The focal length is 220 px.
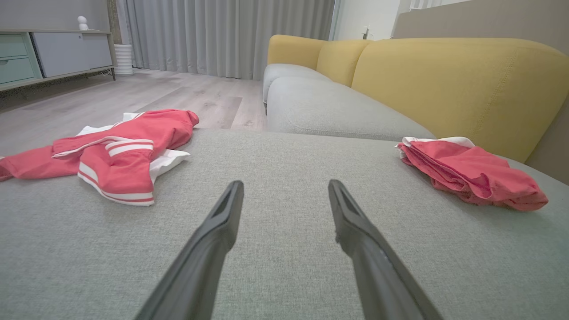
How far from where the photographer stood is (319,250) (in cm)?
21.0

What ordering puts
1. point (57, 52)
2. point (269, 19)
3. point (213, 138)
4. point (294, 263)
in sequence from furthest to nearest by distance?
point (269, 19), point (57, 52), point (213, 138), point (294, 263)

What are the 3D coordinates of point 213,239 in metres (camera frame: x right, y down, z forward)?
(-0.023, 0.023, 0.071)

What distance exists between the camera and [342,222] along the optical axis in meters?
0.084

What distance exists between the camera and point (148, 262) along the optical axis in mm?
181

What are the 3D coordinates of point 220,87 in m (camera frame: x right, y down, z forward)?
(-0.817, -1.052, 2.740)

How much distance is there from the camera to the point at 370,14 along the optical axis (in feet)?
6.835

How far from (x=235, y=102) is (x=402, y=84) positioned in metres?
1.601

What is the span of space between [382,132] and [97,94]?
2.363 m

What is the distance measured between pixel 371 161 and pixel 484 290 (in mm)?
225

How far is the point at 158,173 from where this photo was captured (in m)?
0.271

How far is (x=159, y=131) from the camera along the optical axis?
1.110 feet

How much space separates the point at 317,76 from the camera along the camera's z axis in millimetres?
1768

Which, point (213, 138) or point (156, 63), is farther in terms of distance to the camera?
point (156, 63)

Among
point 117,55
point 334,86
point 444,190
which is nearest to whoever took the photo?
point 444,190

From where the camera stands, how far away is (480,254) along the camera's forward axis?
0.227 meters

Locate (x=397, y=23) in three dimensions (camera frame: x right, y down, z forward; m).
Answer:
(0.871, -1.141, 1.645)

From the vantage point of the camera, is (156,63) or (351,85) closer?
(351,85)

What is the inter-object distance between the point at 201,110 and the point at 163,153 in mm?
1676

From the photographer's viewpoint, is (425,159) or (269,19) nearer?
(425,159)

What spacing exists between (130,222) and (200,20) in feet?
12.642

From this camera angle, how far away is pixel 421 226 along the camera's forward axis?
0.816 feet

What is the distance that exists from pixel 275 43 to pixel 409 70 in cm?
207.9
